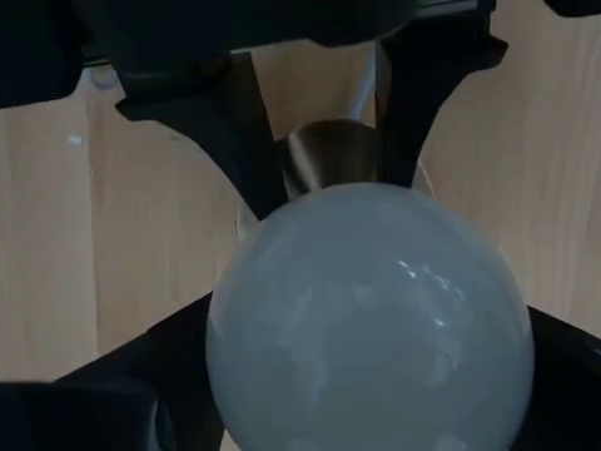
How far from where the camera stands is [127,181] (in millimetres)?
209

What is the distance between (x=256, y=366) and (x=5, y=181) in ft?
0.683

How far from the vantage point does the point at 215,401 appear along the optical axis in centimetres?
7.7

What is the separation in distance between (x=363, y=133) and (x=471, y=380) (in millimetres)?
118

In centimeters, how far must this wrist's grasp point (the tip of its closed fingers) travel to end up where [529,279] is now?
13.6

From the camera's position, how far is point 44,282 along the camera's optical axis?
0.221m

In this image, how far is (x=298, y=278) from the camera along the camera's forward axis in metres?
0.072

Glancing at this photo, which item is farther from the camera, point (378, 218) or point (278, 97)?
point (278, 97)

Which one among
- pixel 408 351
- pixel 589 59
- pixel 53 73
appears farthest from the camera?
pixel 589 59

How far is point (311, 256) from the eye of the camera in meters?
0.073

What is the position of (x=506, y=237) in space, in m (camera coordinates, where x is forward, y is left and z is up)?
(0.197, -0.102, -0.006)

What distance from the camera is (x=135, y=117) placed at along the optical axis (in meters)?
0.103

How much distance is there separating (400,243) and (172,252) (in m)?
0.164

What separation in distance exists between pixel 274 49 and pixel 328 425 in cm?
16.9

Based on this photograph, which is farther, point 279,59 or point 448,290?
point 279,59

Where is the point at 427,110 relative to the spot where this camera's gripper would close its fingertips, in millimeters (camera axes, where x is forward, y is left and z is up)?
(9, -22, 53)

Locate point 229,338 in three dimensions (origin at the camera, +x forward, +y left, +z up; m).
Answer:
(0.074, 0.013, -0.021)

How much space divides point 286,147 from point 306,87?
0.174 ft

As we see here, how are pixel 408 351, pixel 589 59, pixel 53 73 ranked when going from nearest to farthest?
pixel 408 351, pixel 53 73, pixel 589 59

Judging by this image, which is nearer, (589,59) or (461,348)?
(461,348)

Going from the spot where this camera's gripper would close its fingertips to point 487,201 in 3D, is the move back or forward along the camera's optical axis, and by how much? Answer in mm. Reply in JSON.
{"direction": "forward", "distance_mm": 87}

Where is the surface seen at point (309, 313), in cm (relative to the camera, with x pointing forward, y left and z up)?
(6.9, -0.2, -1.5)

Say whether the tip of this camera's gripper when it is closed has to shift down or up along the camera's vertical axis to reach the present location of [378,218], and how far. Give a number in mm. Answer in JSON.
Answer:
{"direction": "up", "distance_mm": 21}

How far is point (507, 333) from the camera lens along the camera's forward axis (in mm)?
71

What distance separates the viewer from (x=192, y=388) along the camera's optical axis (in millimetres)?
71

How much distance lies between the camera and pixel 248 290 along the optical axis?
76 millimetres
